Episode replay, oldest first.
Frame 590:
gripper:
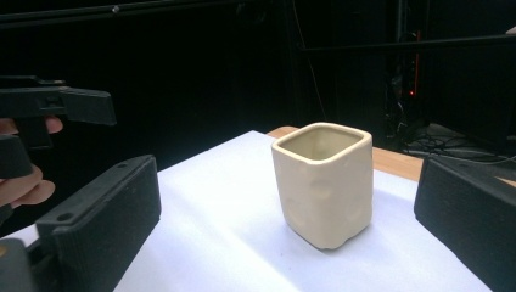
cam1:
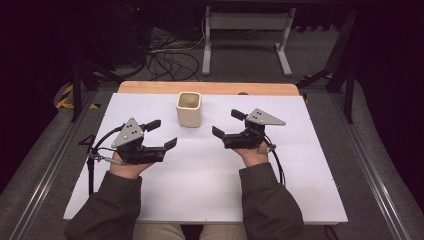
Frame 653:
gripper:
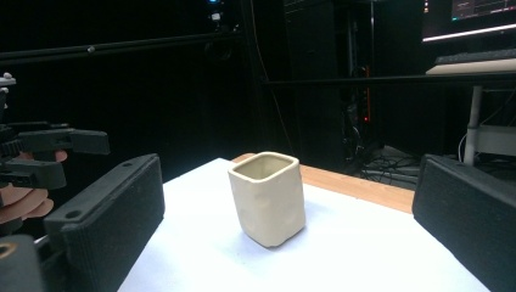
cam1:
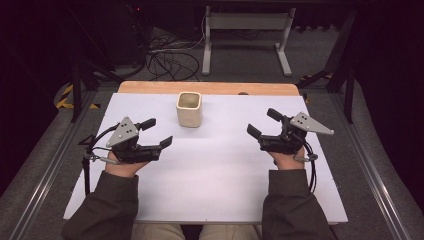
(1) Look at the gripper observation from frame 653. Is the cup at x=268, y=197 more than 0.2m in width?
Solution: No
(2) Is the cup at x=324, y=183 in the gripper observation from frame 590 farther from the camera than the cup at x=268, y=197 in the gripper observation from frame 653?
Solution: No
